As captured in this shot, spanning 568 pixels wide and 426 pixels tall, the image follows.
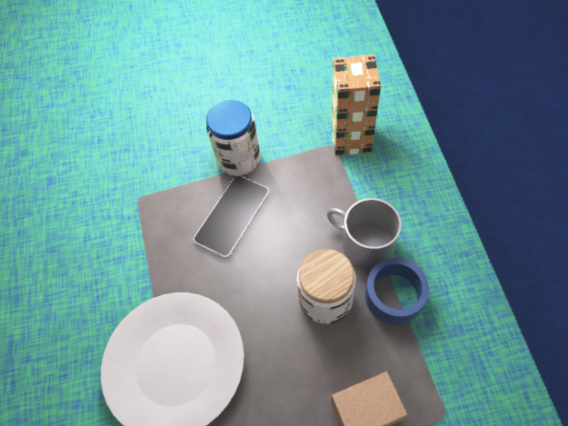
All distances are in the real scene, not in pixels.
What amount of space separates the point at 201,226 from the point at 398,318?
37.7 centimetres

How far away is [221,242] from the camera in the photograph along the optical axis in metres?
0.923

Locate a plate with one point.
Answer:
(172, 365)

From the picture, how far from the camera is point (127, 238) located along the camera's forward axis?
0.951 m

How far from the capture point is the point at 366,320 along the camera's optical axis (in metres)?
0.851

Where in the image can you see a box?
(368, 407)

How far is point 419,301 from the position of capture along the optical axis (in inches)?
31.91

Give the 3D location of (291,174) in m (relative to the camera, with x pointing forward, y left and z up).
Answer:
(0.990, -0.014, 0.073)

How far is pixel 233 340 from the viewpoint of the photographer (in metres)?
0.831

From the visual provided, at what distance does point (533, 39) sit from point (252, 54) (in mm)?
1321

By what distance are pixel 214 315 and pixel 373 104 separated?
43.6cm

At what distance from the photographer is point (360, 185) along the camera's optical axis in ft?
3.191

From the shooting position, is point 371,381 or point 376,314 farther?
point 376,314

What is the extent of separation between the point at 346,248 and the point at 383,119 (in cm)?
31.3

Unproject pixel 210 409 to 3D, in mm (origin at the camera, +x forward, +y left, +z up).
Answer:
(786, 109, -290)

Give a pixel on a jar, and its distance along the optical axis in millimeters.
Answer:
(325,286), 766 millimeters

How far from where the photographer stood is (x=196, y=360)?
32.84 inches

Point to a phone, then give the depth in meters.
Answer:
(231, 216), 0.946 meters

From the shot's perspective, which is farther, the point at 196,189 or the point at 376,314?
the point at 196,189

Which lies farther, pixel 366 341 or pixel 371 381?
pixel 366 341

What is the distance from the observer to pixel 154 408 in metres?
0.802
